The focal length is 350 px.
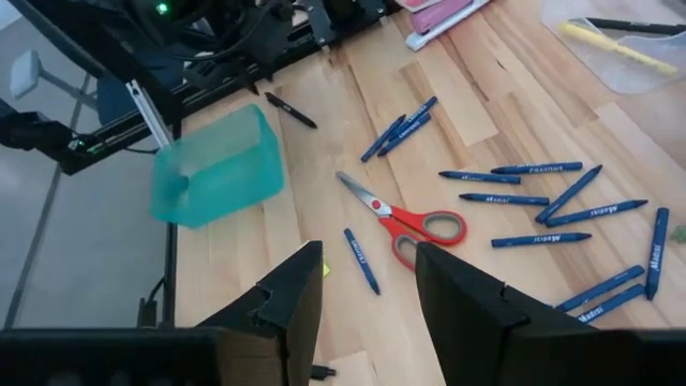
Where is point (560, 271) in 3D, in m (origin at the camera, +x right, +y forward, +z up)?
(0.207, 0.322, -0.071)

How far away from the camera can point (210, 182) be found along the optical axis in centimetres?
54.0

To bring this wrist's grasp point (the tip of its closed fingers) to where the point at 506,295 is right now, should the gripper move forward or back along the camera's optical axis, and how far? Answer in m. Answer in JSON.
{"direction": "back", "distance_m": 0.039}

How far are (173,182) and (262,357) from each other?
1.776 ft

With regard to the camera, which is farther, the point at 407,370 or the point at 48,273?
the point at 48,273

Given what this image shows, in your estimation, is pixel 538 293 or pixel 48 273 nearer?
pixel 538 293

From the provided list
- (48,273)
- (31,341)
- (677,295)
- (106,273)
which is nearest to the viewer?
(31,341)

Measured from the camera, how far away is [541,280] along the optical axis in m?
0.324

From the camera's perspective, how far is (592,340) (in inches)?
1.67

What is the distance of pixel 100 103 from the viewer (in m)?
1.381

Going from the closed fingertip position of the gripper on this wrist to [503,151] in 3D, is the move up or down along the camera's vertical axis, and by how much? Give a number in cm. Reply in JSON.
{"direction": "up", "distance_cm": 6.9}

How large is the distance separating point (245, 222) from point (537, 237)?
0.355 m

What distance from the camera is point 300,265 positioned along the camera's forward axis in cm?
8.5

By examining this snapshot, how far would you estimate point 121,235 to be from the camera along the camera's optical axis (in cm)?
189.4

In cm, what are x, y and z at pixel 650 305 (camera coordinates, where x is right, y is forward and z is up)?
(26.0, 28.8, -9.1)

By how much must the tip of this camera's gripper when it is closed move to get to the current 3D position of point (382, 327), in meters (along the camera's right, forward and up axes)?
(0.033, 0.244, -0.116)

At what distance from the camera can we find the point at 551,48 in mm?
442

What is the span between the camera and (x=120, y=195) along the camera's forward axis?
2068 mm

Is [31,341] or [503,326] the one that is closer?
[31,341]

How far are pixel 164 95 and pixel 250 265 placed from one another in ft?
1.213

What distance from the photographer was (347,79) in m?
0.547

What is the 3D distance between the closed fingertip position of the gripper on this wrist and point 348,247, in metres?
0.304

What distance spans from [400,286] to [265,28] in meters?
0.343

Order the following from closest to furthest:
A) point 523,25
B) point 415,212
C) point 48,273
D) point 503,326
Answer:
point 503,326, point 415,212, point 523,25, point 48,273

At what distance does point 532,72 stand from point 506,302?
0.461 m

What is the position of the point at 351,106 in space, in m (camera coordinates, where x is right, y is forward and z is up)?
(0.017, 0.517, 0.132)

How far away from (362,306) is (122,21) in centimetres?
52.6
